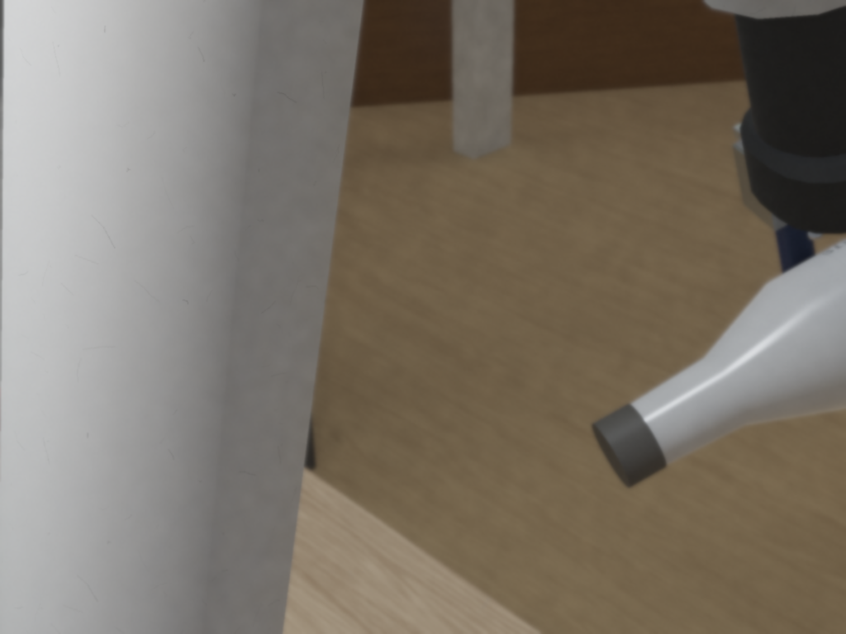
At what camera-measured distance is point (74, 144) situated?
0.237 m

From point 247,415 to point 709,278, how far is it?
2719 mm

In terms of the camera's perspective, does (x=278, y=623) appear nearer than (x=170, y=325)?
No

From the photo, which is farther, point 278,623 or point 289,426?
point 278,623

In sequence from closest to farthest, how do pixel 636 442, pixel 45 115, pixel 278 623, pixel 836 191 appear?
pixel 45 115, pixel 278 623, pixel 836 191, pixel 636 442

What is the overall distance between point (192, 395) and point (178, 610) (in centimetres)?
5.9

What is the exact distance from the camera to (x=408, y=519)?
2130mm

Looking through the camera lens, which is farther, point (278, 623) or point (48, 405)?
point (278, 623)

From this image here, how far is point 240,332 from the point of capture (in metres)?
0.258

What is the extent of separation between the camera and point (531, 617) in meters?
1.916

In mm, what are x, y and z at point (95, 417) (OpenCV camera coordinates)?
(-72, 22, 261)

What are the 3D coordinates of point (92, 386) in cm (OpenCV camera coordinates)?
(-7.2, 1.5, 25.8)

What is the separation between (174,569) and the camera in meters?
0.278

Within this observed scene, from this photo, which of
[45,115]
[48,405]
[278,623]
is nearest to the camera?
[45,115]

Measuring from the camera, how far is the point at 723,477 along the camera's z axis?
7.271 ft

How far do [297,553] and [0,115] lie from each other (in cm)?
45.8

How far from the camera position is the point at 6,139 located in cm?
25.9

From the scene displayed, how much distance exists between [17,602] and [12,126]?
119mm

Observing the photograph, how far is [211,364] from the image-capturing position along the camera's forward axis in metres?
0.258

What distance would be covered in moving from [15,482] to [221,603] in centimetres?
5.7

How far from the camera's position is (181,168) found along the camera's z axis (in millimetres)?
237

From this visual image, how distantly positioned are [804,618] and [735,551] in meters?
0.178

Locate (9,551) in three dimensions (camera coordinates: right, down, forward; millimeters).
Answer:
(-103, 59, 294)
